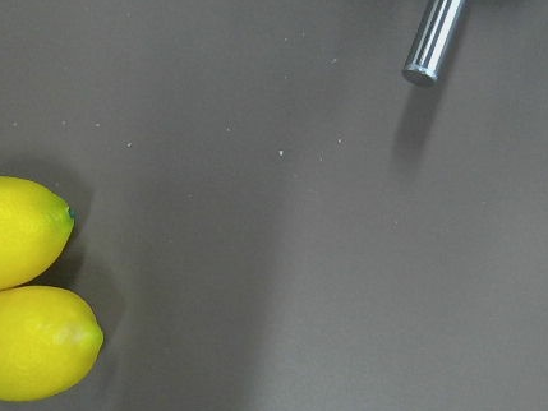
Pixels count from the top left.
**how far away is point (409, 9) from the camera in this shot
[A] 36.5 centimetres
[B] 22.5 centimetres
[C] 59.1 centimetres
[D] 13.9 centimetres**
A

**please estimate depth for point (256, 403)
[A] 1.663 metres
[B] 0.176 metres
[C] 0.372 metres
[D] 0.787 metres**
C

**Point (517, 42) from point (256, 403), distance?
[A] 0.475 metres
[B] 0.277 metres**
B

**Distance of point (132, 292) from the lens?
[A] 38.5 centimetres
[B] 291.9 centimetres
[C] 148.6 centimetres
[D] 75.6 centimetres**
A

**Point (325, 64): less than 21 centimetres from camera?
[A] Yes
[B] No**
B

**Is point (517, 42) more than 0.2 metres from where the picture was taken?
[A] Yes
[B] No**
A

